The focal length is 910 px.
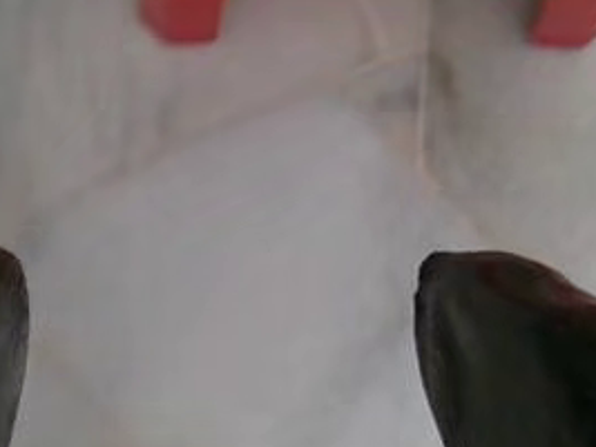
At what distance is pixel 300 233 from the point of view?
26.88 inches

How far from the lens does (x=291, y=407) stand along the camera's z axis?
66.2 cm

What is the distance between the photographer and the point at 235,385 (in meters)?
0.662

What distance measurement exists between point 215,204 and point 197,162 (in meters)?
0.035

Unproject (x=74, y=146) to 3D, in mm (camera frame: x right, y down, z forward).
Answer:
(-167, -58, 663)

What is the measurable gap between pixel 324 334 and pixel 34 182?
243 millimetres

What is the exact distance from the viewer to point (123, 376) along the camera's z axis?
65.7 centimetres

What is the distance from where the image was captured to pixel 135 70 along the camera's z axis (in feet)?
2.205

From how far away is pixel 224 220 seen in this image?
678mm

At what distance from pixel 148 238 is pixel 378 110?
19.9cm

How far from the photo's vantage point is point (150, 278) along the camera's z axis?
0.667 metres

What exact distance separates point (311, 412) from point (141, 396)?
124 mm

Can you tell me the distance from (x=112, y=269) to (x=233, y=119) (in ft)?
0.471

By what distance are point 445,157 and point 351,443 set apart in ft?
0.731

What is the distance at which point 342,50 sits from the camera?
27.43 inches

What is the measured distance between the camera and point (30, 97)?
66.7cm

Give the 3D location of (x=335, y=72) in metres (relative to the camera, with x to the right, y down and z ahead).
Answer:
(0.027, -0.114, 0.696)

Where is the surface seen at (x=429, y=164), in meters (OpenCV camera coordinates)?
(0.097, -0.044, 0.697)
